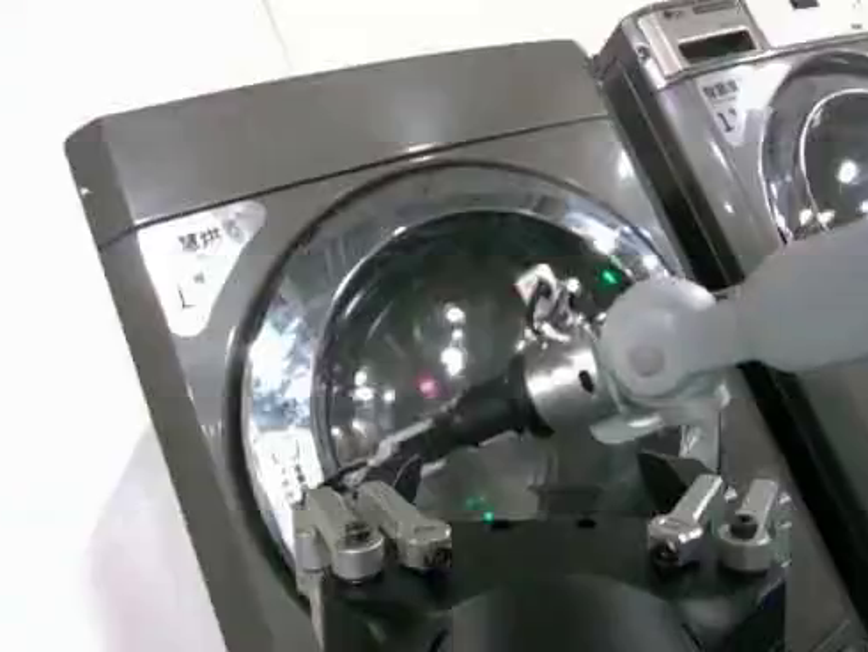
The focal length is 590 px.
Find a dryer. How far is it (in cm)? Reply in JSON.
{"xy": [328, 211], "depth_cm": 67.1}
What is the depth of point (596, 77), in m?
0.928
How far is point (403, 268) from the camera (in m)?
0.681
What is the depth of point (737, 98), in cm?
100.6
